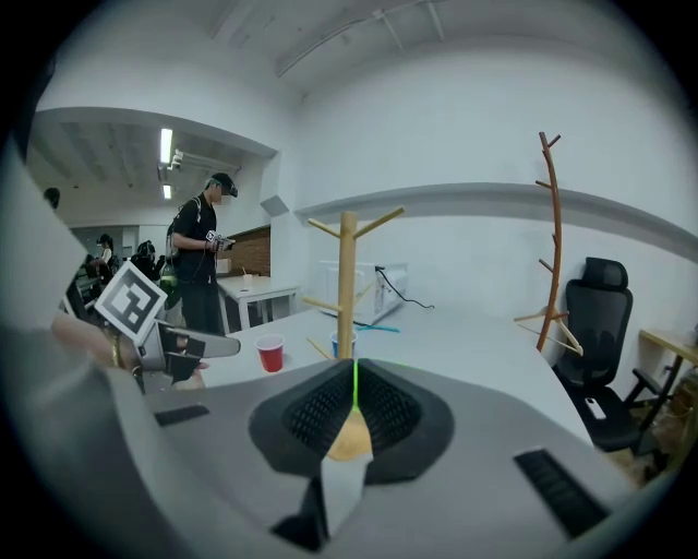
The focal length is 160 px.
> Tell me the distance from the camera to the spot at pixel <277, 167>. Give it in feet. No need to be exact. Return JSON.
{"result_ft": 5}
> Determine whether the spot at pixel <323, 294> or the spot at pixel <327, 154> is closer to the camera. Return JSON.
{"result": "spot at pixel <323, 294>"}
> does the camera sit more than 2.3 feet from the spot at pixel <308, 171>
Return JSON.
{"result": true}
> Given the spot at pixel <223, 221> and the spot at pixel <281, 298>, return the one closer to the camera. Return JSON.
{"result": "spot at pixel <281, 298>"}
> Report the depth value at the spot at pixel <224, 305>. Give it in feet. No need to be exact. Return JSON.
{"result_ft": 5}
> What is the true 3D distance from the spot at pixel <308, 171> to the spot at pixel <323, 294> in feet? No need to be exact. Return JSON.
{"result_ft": 4}
